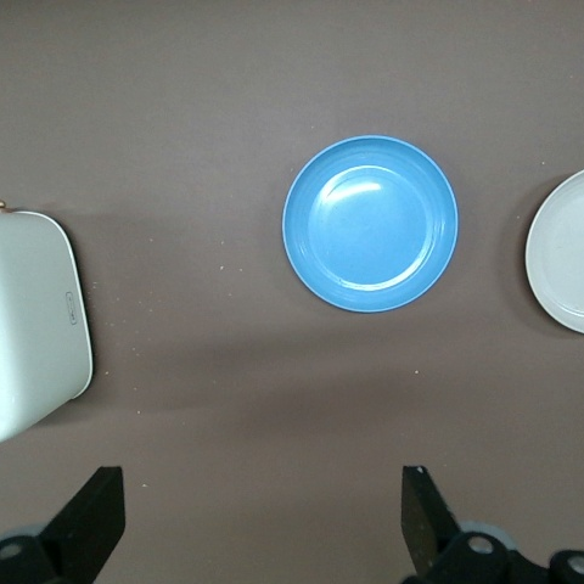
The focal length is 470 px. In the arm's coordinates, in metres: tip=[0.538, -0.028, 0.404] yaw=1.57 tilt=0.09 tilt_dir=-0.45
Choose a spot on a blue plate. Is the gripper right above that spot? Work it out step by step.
Blue plate: at (371, 223)
Spot straight below the gripper: (300, 289)
Offset right in the picture ≈ 0.086 m
Offset up in the picture ≈ 0.077 m
Picture right, in the arm's axes = (cos(yaw), sin(yaw)) = (cos(1.57), sin(1.57)) = (0.001, 1.000)
Picture up, in the arm's axes = (-sin(yaw), cos(yaw)) = (-1.000, 0.001)
Move = offset right × picture right + offset up × picture up = 0.086 × (0.001, 1.000) + 0.077 × (-1.000, 0.001) = (-0.077, 0.086) m
Goal = tip + move = (0.538, -0.028) + (-0.077, 0.086) = (0.461, 0.058) m
Length of the move = √((-0.077)² + 0.086²) = 0.115 m
Lined up (within 0.02 m)? 0.115 ≥ 0.02, so no
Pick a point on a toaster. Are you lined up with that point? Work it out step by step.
Toaster: at (23, 315)
Spot straight below the gripper: (300, 289)
Offset right in the picture ≈ -0.259 m
Offset up in the picture ≈ 0.002 m
Picture right, in the arm's axes = (cos(yaw), sin(yaw)) = (cos(1.57), sin(1.57)) = (0.001, 1.000)
Picture up, in the arm's axes = (-sin(yaw), cos(yaw)) = (-1.000, 0.001)
Move = offset right × picture right + offset up × picture up = -0.259 × (0.001, 1.000) + 0.002 × (-1.000, 0.001) = (-0.002, -0.259) m
Goal = tip + move = (0.538, -0.028) + (-0.002, -0.259) = (0.536, -0.287) m
Length of the move = √((-0.002)² + (-0.259)²) = 0.259 m
Lined up (within 0.02 m)? 0.259 ≥ 0.02, so no
